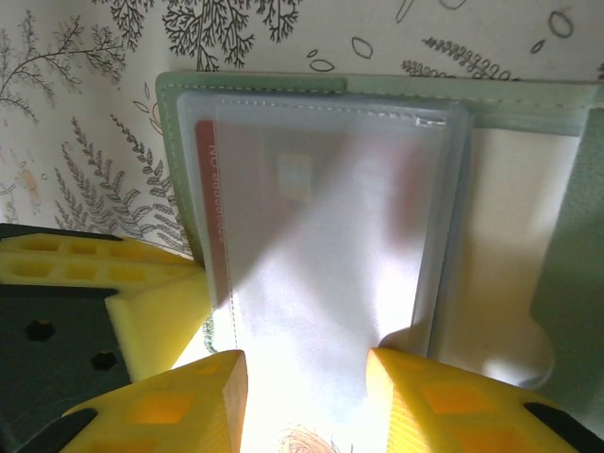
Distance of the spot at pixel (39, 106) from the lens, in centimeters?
16.0

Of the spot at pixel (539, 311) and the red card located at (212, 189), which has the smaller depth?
spot at pixel (539, 311)

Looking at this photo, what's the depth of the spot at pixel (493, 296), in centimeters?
7.6

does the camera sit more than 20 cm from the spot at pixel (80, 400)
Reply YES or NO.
NO.

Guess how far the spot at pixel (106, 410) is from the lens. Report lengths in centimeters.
6.3

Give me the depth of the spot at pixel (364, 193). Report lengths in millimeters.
77

